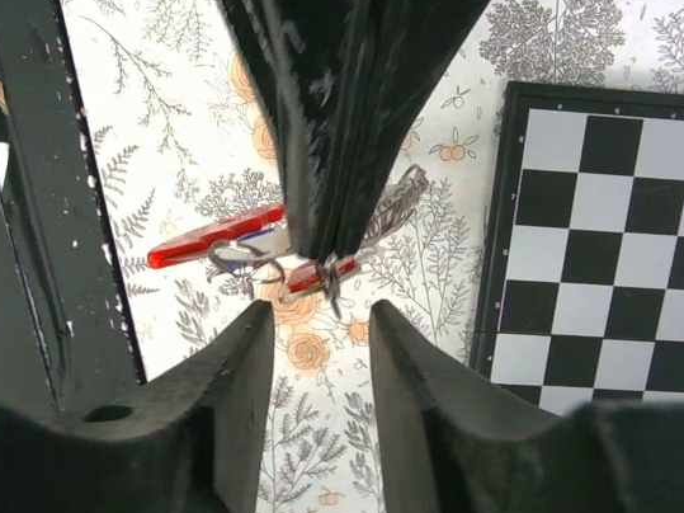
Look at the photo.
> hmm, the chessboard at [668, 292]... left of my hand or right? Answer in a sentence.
Pretty sure it's right.
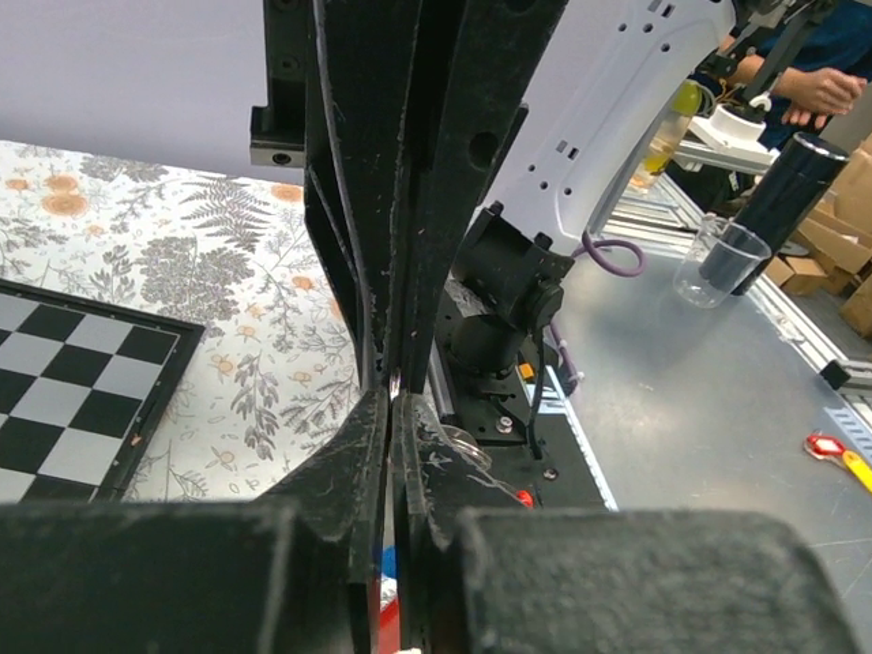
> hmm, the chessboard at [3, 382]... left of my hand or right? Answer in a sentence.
Pretty sure it's left.
